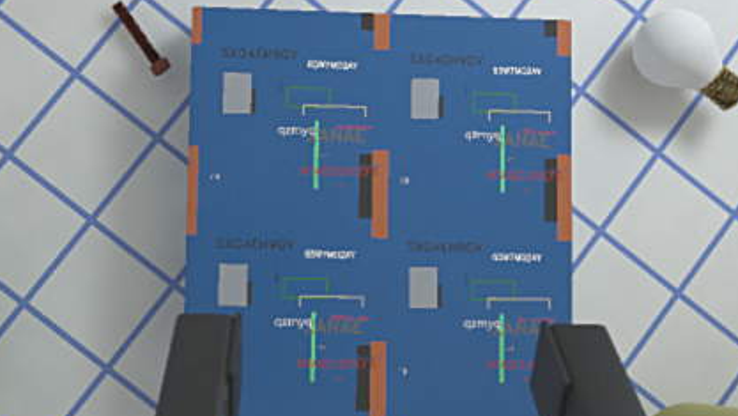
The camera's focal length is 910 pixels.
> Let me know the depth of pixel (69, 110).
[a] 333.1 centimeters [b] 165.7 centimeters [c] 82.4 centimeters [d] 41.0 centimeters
[d] 41.0 centimeters
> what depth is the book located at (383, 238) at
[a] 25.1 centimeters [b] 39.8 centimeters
[b] 39.8 centimeters
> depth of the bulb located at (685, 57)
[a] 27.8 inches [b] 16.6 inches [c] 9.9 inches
[b] 16.6 inches
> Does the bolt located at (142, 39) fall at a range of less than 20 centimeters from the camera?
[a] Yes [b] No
[b] No
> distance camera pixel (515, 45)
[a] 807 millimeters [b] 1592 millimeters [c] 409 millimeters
[c] 409 millimeters
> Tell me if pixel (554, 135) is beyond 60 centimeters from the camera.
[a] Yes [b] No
[b] No
